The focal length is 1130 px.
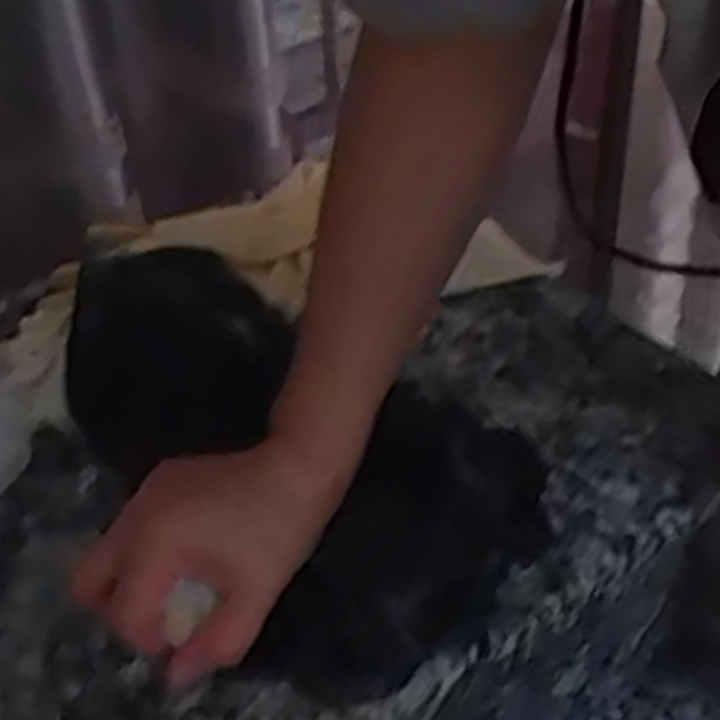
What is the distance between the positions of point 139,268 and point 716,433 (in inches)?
12.69

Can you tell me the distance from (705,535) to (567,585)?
94 millimetres

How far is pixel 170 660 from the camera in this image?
0.491 metres

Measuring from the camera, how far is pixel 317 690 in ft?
1.587

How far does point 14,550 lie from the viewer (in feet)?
1.840

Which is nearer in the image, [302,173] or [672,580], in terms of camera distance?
[672,580]

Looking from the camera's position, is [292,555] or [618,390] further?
[618,390]

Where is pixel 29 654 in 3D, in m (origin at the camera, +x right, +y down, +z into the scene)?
(-0.153, 0.137, 0.506)

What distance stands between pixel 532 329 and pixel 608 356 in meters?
0.055

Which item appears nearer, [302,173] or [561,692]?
[561,692]

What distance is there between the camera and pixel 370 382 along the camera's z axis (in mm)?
509

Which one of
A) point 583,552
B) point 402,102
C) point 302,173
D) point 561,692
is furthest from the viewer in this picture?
point 302,173

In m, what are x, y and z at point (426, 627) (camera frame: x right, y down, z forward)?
(0.029, 0.118, 0.490)

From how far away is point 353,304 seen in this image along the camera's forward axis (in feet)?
1.624

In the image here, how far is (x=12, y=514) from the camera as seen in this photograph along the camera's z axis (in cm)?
57.7

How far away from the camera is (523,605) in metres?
0.524

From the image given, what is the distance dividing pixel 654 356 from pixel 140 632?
1.090 feet

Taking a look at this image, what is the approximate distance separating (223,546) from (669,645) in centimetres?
31.3

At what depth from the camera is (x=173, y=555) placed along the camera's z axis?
0.488 meters

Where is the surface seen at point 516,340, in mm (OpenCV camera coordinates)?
(94, -11, 693)

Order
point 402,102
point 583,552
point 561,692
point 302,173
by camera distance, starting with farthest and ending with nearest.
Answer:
1. point 302,173
2. point 561,692
3. point 583,552
4. point 402,102

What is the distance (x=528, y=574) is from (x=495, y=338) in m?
0.202

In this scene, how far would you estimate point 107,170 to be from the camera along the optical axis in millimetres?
907
